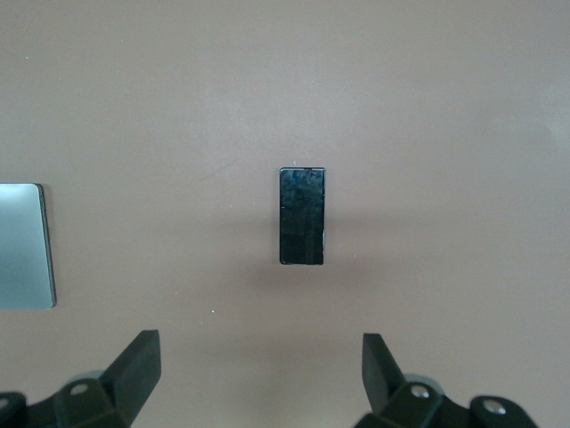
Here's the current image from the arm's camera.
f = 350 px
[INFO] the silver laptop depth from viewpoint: 56.8 centimetres
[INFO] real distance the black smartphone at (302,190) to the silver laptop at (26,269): 47.7 centimetres
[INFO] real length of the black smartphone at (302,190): 15.5 centimetres
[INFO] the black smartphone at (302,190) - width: 7.0 centimetres
